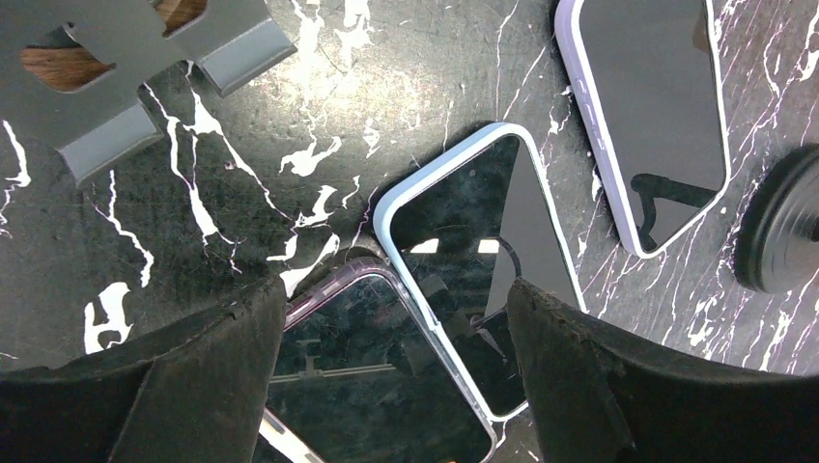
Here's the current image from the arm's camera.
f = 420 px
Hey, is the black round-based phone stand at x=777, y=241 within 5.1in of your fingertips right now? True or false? false
